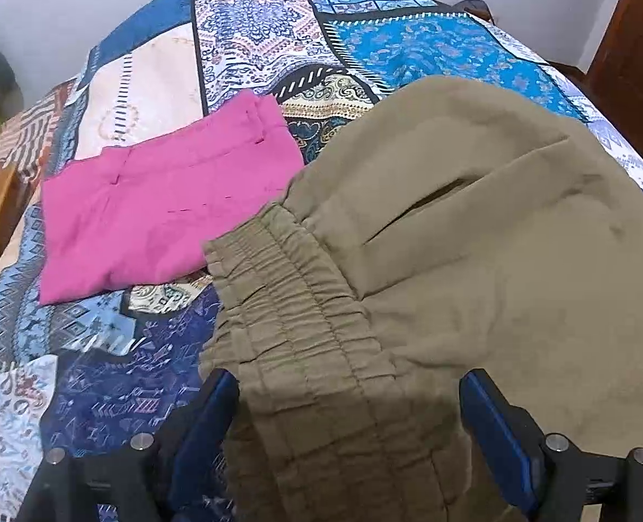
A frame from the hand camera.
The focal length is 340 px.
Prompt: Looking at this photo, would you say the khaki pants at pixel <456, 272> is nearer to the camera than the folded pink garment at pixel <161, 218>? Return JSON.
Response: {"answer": true}

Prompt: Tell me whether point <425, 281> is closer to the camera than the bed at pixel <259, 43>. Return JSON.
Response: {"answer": true}

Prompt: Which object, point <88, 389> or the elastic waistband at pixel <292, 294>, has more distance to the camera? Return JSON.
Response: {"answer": "point <88, 389>"}

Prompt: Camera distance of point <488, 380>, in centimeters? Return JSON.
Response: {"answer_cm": 8.7}

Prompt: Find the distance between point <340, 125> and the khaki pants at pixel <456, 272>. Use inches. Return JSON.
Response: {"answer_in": 6.5}

